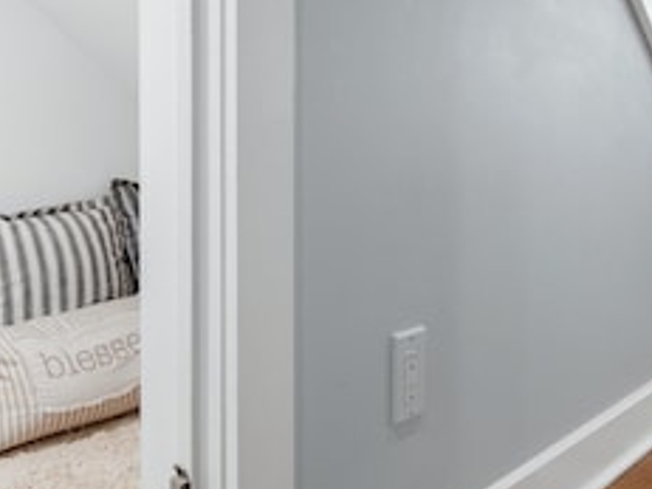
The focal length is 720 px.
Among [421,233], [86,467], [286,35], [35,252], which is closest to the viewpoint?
[286,35]

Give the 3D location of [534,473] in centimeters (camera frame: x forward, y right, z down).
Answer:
(138, 31, 36)

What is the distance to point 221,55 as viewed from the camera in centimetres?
75

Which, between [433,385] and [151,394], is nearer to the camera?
[151,394]

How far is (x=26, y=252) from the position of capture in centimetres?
197

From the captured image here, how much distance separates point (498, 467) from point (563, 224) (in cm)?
43

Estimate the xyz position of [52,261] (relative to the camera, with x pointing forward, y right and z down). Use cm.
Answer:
(202, -80, 5)

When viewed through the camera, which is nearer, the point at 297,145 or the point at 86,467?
the point at 297,145

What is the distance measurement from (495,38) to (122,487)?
1.13 m

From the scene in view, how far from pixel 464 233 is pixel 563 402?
464mm

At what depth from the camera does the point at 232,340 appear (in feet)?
2.64

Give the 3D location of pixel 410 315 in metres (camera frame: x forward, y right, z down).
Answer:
(1.07, 0.10, 0.09)

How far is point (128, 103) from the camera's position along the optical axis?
2517mm

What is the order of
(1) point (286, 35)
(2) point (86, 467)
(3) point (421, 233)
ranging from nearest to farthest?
1. (1) point (286, 35)
2. (3) point (421, 233)
3. (2) point (86, 467)

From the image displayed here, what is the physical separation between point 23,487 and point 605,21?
1.49 m

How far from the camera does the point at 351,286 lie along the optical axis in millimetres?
969

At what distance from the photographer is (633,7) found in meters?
1.62

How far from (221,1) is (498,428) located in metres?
0.84

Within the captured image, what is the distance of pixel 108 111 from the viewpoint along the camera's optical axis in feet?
8.08

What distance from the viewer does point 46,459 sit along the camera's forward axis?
161cm

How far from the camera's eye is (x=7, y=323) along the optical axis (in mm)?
1886

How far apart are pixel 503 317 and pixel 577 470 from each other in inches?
15.7

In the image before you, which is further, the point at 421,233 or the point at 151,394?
the point at 421,233
